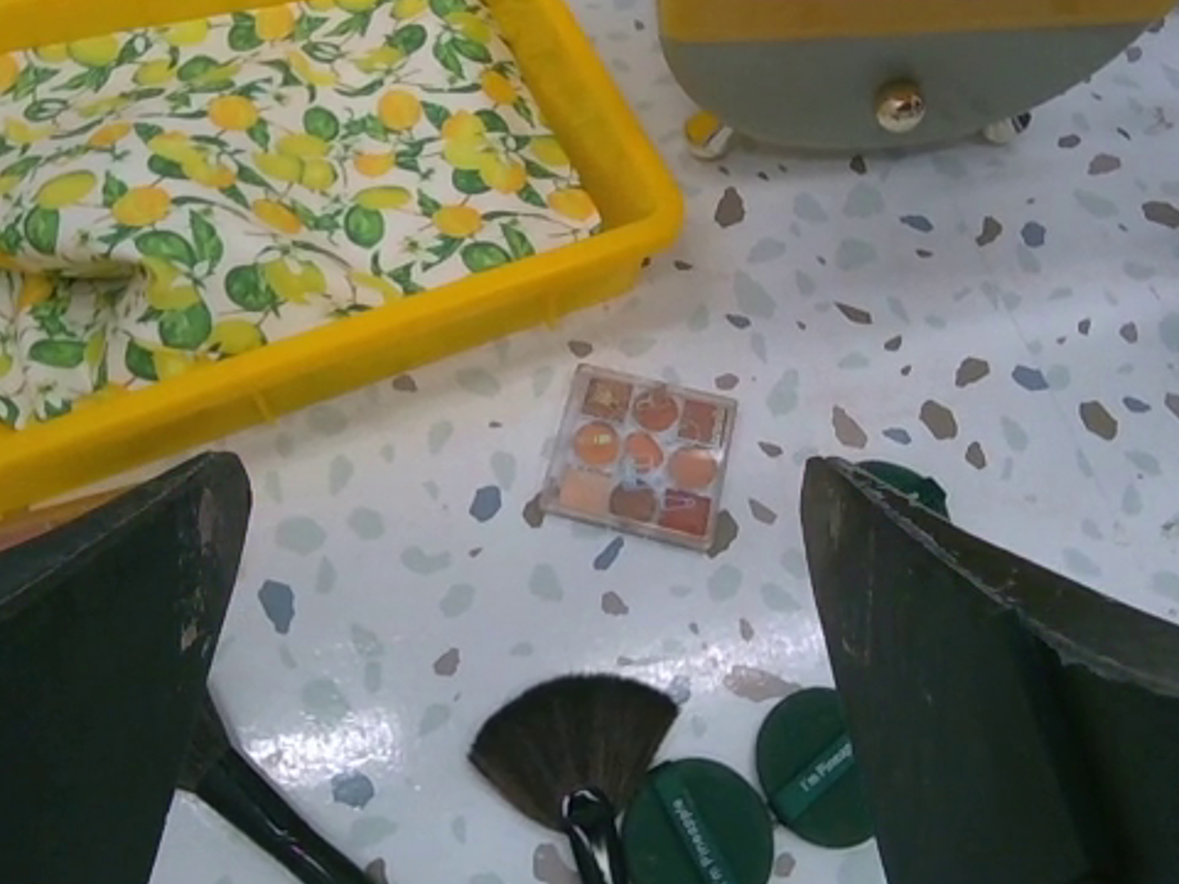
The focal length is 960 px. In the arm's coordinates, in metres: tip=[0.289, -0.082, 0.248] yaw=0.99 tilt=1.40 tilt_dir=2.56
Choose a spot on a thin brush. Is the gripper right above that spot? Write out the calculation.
Thin brush: at (568, 752)
Where the gripper would land: (545, 723)
Offset right in the picture ~ 0.008 m
Offset up in the picture ~ -0.009 m
Picture right, in the arm's axes = (cos(yaw), sin(yaw)) = (cos(0.99), sin(0.99)) = (0.549, 0.836)
Picture up, in the arm's axes = (-sin(yaw), cos(yaw)) = (-0.836, 0.549)
Move = offset right * picture right + offset up * picture up = 0.008 * (0.549, 0.836) + (-0.009) * (-0.836, 0.549) = (0.012, 0.002) m
Target = tip + move = (0.289, -0.082) + (0.012, 0.002) = (0.301, -0.080) m
Distance to move = sqrt(0.012**2 + 0.002**2) = 0.012 m
Lined up (within 0.02 m)? 0.012 < 0.02, so yes
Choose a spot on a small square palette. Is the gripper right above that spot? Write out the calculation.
Small square palette: at (639, 460)
Where the gripper would land: (545, 723)
Offset right in the picture ~ 0.036 m
Offset up in the picture ~ 0.102 m
Picture right, in the arm's axes = (cos(yaw), sin(yaw)) = (cos(0.99), sin(0.99)) = (0.549, 0.836)
Picture up, in the arm's axes = (-sin(yaw), cos(yaw)) = (-0.836, 0.549)
Move = offset right * picture right + offset up * picture up = 0.036 * (0.549, 0.836) + 0.102 * (-0.836, 0.549) = (-0.066, 0.086) m
Target = tip + move = (0.289, -0.082) + (-0.066, 0.086) = (0.223, 0.004) m
Distance to move = sqrt((-0.066)**2 + 0.086**2) = 0.108 m
Lined up (within 0.02 m)? 0.108 >= 0.02, so no
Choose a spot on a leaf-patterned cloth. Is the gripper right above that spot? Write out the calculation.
Leaf-patterned cloth: at (99, 214)
Where the gripper would land: (545, 723)
Offset right in the picture ~ -0.176 m
Offset up in the picture ~ 0.175 m
Picture right, in the arm's axes = (cos(yaw), sin(yaw)) = (cos(0.99), sin(0.99)) = (0.549, 0.836)
Picture up, in the arm's axes = (-sin(yaw), cos(yaw)) = (-0.836, 0.549)
Move = offset right * picture right + offset up * picture up = -0.176 * (0.549, 0.836) + 0.175 * (-0.836, 0.549) = (-0.243, -0.051) m
Target = tip + move = (0.289, -0.082) + (-0.243, -0.051) = (0.046, -0.133) m
Distance to move = sqrt((-0.243)**2 + (-0.051)**2) = 0.248 m
Lined up (within 0.02 m)? 0.248 >= 0.02, so no
